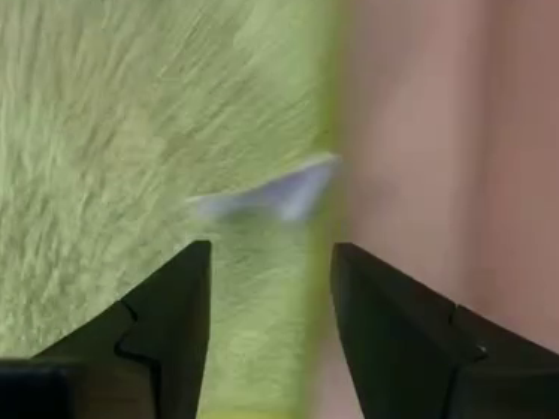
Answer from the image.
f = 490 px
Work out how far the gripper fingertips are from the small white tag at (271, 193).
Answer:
2.3 centimetres
